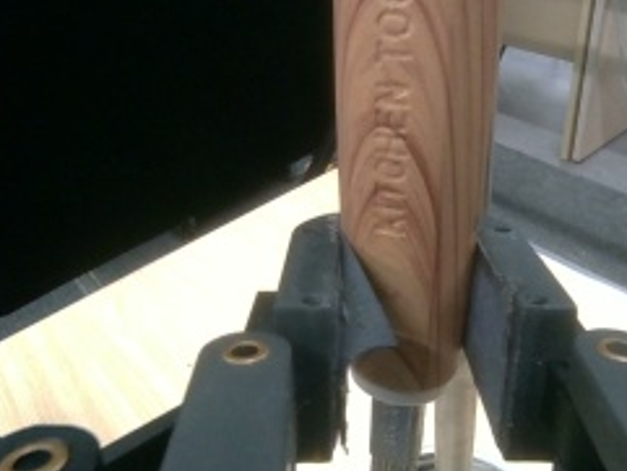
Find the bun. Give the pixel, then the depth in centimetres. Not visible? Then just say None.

None

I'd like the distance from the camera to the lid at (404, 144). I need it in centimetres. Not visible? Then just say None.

None

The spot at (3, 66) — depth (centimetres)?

92.3

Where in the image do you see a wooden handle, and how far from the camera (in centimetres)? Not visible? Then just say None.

(420, 131), 8.3 cm

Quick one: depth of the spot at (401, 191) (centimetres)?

8.6

